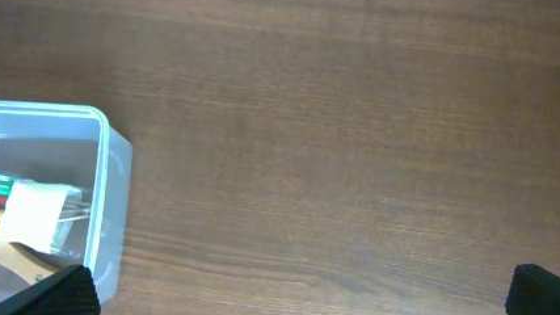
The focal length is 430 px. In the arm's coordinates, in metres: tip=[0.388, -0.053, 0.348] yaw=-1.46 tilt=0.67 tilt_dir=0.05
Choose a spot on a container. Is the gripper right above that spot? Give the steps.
Container: at (106, 192)
Spot straight below the gripper: (281, 248)
Offset right in the image ≈ -0.156 m
Offset up in the image ≈ 0.049 m
Image right, in the arm's axes = (cos(yaw), sin(yaw)) = (cos(-1.46), sin(-1.46)) = (0.111, -0.994)
Image up, in the arm's axes = (-sin(yaw), cos(yaw)) = (0.994, 0.111)
Move = offset right × image right + offset up × image up = -0.156 × (0.111, -0.994) + 0.049 × (0.994, 0.111) = (0.031, 0.161) m
New position = tip + move = (0.388, -0.053) + (0.031, 0.161) = (0.419, 0.108) m
Length of the move = √(0.031² + 0.161²) = 0.164 m
Lined up (within 0.02 m)? 0.164 ≥ 0.02, so no
